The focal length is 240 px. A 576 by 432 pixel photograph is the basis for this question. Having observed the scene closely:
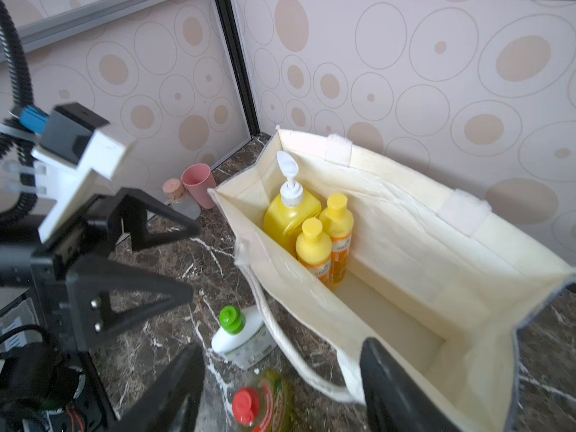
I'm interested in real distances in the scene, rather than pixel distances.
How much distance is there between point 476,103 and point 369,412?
1.703 ft

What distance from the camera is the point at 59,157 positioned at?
6.18 inches

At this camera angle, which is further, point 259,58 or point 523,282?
point 259,58

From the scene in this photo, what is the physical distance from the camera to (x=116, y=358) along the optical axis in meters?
0.484

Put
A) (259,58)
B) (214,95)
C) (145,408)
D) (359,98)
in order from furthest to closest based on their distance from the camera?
(214,95) → (259,58) → (359,98) → (145,408)

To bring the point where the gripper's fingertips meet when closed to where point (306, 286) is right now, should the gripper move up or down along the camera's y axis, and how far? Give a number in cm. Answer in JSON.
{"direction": "down", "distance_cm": 2.9}

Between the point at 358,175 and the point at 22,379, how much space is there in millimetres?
573

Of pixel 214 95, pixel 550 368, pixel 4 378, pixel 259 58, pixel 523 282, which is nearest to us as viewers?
pixel 523 282

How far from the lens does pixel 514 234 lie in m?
0.229

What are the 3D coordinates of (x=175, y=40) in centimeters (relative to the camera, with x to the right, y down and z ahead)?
(-28.6, -41.7, 60.3)

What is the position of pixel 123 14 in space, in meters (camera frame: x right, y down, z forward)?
(-0.339, -0.387, 0.484)

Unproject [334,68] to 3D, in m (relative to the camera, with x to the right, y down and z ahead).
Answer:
(0.109, -0.321, 0.567)

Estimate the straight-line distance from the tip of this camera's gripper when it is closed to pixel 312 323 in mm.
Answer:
155

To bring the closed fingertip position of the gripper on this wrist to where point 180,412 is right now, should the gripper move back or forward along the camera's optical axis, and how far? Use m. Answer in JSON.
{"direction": "back", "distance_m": 0.018}

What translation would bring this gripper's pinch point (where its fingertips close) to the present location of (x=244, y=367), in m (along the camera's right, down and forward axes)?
(-0.077, 0.203, 0.338)

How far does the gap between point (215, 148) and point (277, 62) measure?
0.342 metres

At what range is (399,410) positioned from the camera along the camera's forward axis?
2.63 inches

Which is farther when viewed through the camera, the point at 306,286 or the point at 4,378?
the point at 4,378

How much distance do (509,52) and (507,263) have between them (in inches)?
12.57

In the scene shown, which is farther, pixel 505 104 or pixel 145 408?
pixel 505 104

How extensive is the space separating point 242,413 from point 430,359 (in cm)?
34.0

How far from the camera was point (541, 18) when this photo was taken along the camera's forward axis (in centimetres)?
32.4

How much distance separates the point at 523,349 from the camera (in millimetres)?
425

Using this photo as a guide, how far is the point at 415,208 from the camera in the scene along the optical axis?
303 millimetres

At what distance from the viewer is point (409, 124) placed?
0.533 meters

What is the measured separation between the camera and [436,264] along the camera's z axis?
1.102ft

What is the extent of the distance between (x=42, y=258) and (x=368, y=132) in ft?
2.059
